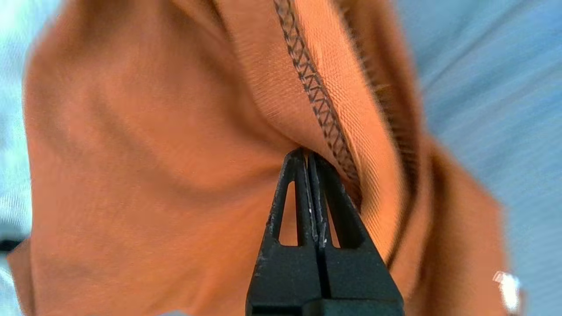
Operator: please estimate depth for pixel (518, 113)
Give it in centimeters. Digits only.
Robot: 16.9
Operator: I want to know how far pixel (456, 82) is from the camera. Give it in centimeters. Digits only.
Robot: 16.5
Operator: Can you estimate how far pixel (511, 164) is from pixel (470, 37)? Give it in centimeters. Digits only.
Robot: 8.8
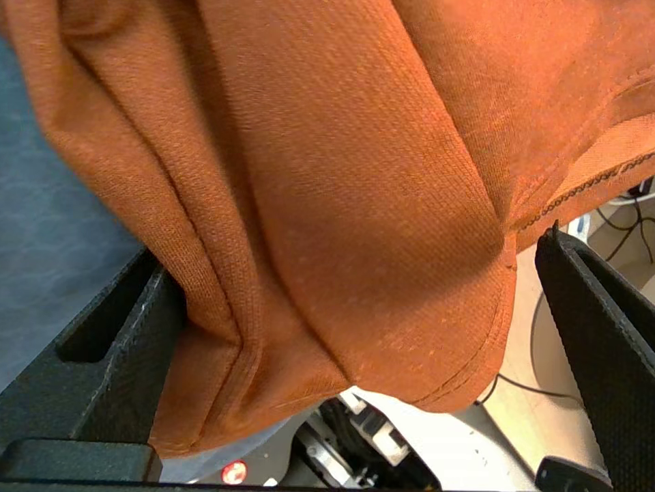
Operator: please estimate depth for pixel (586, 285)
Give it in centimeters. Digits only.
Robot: 9.6
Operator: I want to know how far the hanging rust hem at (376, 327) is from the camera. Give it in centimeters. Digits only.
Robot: 11.1
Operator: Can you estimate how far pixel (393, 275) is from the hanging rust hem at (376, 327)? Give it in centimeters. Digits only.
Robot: 1.7
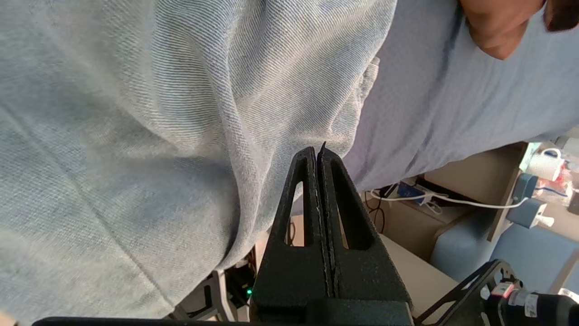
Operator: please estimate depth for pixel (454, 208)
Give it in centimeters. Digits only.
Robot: 127.2
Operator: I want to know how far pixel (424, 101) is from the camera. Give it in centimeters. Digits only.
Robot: 31.3
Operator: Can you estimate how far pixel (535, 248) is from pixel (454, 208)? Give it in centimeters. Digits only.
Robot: 31.3
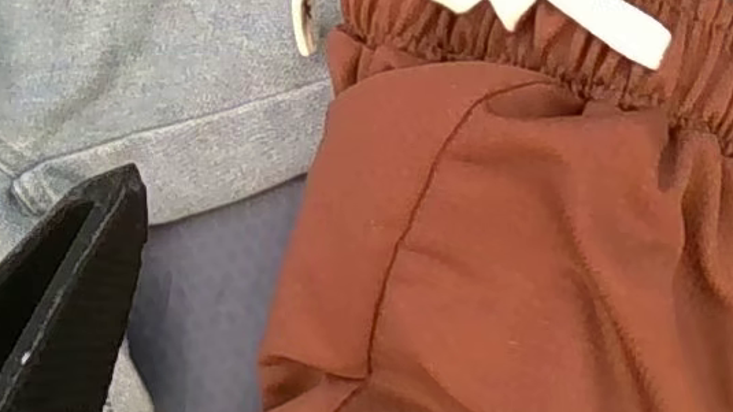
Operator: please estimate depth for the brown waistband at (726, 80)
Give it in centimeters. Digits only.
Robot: 22.6
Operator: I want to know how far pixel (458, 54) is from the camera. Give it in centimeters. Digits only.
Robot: 24.6
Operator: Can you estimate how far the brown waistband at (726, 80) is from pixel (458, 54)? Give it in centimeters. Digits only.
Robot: 7.2
